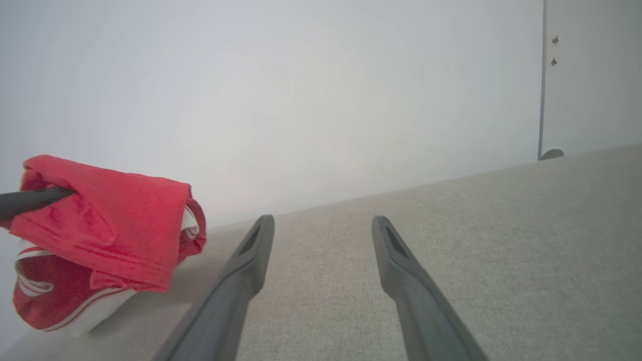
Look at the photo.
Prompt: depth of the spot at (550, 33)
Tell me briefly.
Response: The camera is 15.8in from the spot at (550, 33).

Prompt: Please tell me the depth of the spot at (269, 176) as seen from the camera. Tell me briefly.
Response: About 22.7in from the camera.

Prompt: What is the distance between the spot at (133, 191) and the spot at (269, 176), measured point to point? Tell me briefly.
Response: Looks like 14.3in.

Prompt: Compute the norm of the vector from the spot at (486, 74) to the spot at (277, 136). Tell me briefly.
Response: Looks like 15.7in.

